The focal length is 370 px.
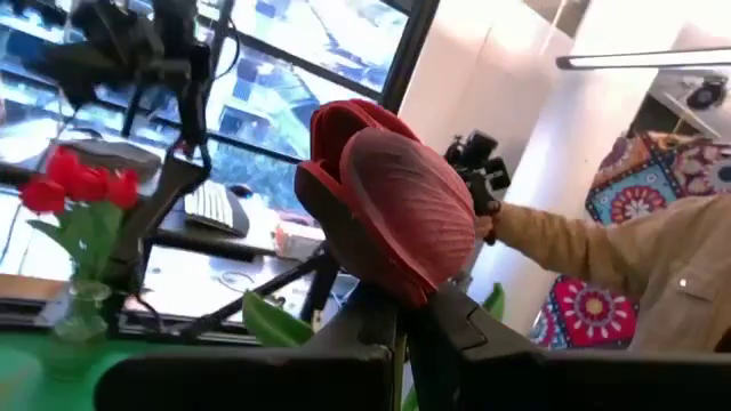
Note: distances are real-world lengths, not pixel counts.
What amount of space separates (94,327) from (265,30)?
9.920ft

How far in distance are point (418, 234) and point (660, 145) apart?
5.984ft

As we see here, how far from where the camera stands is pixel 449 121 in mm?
3288

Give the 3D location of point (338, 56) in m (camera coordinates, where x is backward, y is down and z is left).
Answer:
(-3.284, -1.360, 0.271)

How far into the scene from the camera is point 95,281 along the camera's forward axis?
53.2 centimetres

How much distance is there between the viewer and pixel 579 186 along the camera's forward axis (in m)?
2.954

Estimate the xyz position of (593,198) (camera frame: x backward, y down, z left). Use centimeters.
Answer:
(-172.0, -5.2, -105.0)

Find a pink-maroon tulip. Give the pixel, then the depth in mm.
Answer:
[394,211], 85 mm

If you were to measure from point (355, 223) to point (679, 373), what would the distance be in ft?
0.199

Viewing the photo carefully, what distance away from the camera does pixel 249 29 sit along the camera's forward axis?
3013mm

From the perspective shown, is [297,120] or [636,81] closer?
[636,81]

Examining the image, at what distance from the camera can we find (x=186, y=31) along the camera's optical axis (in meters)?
0.543

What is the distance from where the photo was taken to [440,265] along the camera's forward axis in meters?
0.087

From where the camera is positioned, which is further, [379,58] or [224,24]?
[379,58]

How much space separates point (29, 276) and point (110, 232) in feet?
1.296

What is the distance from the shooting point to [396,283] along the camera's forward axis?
0.082 m

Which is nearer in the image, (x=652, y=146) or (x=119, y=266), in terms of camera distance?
(x=119, y=266)

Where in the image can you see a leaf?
(275, 323)

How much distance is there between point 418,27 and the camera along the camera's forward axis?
2.089ft
